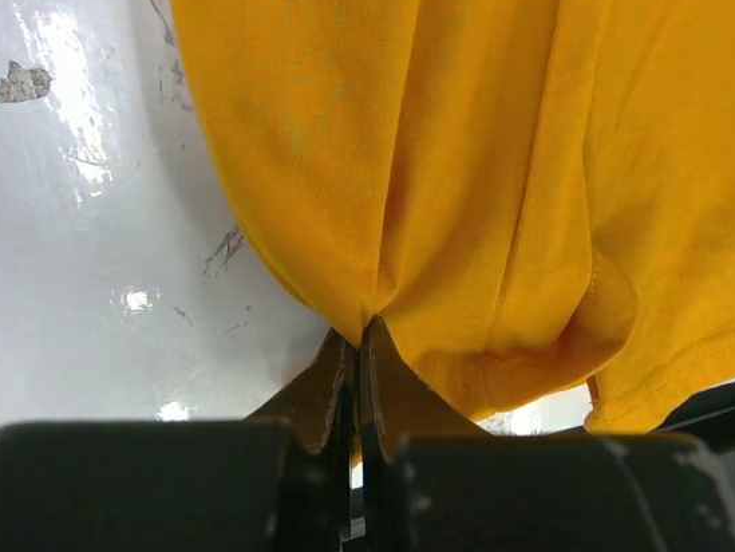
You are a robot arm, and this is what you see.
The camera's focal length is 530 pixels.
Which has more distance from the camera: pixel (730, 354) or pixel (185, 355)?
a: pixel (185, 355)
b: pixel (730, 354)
b
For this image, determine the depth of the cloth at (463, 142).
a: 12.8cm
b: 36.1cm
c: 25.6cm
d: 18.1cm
a
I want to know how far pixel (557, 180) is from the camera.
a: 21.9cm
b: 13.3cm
b
